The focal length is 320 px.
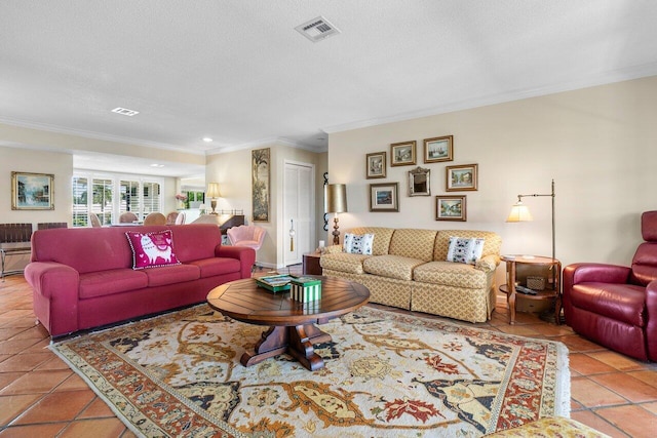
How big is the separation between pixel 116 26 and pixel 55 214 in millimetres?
5232

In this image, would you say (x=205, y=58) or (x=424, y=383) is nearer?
(x=424, y=383)

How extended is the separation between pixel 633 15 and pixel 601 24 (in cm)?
18

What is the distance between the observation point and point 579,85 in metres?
3.44

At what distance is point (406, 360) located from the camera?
237 cm

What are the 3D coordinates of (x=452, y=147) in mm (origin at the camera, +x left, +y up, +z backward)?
(-1622, 942, -4246)

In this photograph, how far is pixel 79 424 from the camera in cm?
168

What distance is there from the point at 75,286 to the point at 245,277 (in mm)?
1863

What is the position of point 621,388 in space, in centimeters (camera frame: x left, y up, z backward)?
(-183, -106, -202)

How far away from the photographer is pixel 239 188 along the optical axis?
6.88 m

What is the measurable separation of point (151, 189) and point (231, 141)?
513 centimetres

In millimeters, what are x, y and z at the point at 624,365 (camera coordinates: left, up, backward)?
(-2121, -1051, -2318)

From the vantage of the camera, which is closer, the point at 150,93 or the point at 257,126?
the point at 150,93

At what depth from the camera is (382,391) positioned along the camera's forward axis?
196cm

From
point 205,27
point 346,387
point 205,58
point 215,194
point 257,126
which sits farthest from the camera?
point 215,194

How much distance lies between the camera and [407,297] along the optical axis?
3609mm

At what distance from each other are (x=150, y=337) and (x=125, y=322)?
60cm

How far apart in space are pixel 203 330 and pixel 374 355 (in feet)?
5.13

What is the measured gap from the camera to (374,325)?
10.2 feet

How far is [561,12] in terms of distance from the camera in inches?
88.7

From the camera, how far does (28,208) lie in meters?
5.73

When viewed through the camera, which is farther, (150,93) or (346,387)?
(150,93)

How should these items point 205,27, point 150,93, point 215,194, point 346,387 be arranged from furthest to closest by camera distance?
point 215,194 > point 150,93 > point 205,27 > point 346,387
